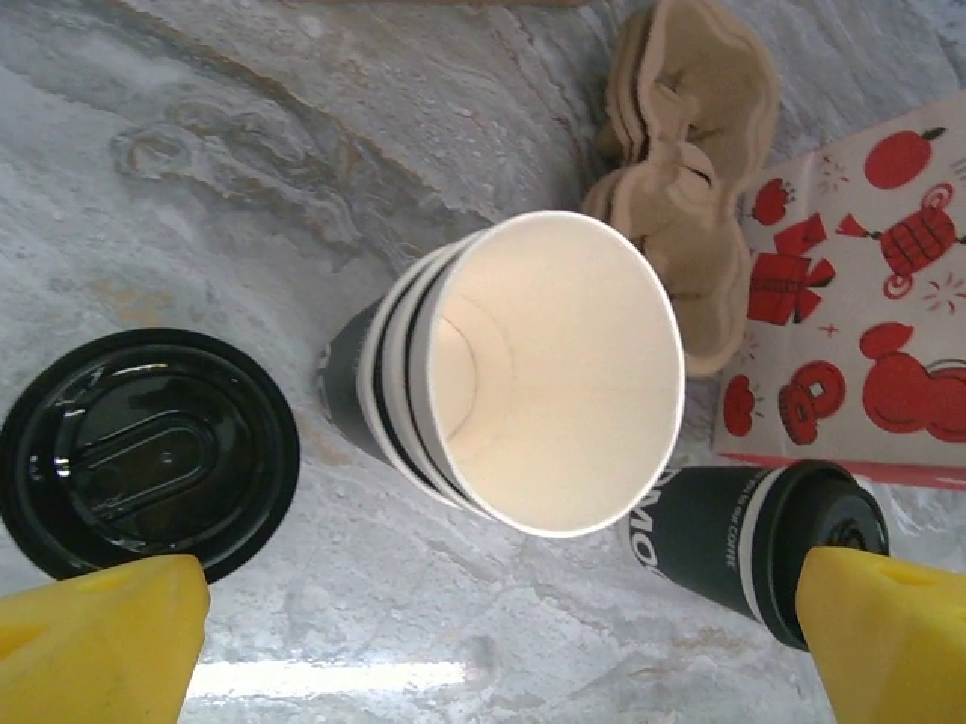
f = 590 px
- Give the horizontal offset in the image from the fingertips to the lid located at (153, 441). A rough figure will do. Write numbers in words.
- twelve centimetres left
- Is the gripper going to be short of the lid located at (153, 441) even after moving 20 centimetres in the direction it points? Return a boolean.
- false
